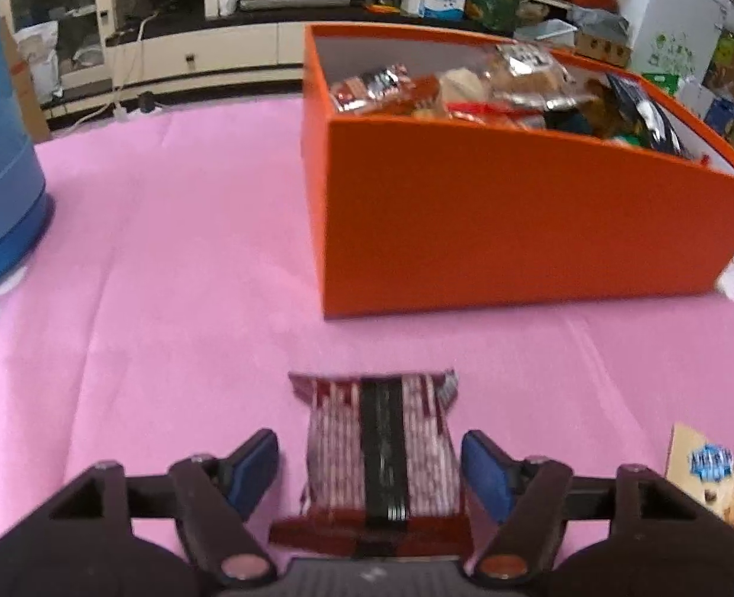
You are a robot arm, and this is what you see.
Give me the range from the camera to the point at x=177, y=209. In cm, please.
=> In this image, the depth of the point at x=177, y=209 is roughly 27 centimetres.
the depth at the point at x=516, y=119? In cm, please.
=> Looking through the camera, the point at x=516, y=119 is about 21 centimetres away.
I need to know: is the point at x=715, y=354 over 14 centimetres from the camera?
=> yes
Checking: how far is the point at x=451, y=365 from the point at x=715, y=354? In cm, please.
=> A straight line from the point at x=451, y=365 to the point at x=715, y=354 would be 19 centimetres long.
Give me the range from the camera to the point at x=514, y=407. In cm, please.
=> The estimated depth of the point at x=514, y=407 from the camera is 19 centimetres.
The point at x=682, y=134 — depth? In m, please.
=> The depth of the point at x=682, y=134 is 0.27 metres.
